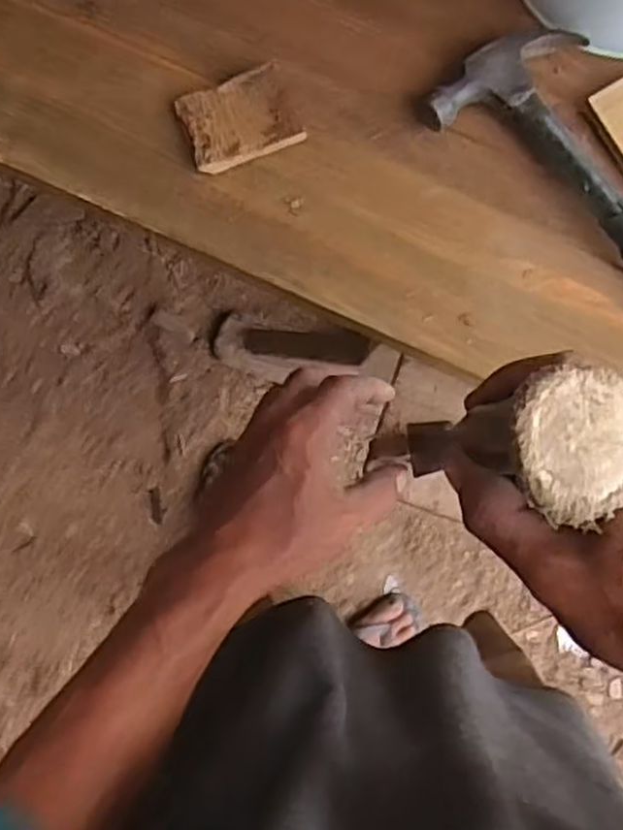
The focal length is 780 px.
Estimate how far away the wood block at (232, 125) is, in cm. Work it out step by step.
Endpoints: (187, 138), (289, 99)
Real size ≈ 7.3 cm
Size in the image = √((289 − 187)² + (138 − 99)²) = 109 px
Depth = focal length × real size ÷ size in the image = 780 × 7.3 ÷ 109 = 52.2 cm
